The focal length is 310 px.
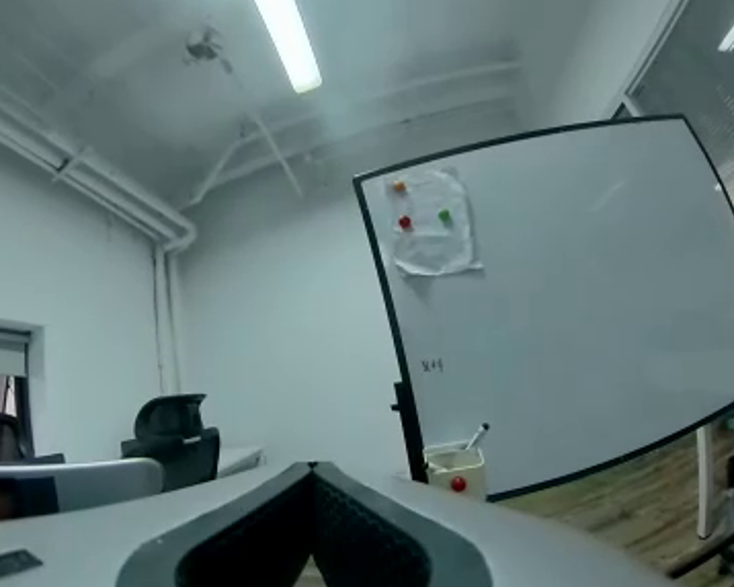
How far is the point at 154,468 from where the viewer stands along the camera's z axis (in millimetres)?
121

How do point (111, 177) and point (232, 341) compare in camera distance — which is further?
point (232, 341)

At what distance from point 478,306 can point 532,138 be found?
52.2cm

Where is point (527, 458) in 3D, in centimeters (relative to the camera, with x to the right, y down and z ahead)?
(39.2, 37.8, 65.4)

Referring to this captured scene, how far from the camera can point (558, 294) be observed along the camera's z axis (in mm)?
729

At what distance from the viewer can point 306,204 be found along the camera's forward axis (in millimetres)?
2838

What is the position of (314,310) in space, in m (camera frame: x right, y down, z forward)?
(-0.437, 0.144, 2.579)

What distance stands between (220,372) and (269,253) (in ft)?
3.84

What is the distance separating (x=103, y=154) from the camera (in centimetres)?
204.8

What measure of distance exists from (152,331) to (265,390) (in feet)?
3.77

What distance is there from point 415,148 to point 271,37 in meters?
1.79

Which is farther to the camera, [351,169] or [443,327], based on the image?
[351,169]

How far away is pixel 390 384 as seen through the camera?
2431 millimetres

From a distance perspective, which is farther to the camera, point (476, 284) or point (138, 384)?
point (138, 384)

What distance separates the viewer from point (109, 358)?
1.78m

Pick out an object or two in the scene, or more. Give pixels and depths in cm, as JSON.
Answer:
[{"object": "holder", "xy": [452, 464], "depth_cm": 62.5}]

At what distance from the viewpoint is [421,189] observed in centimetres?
82.9

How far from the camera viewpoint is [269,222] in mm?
2809
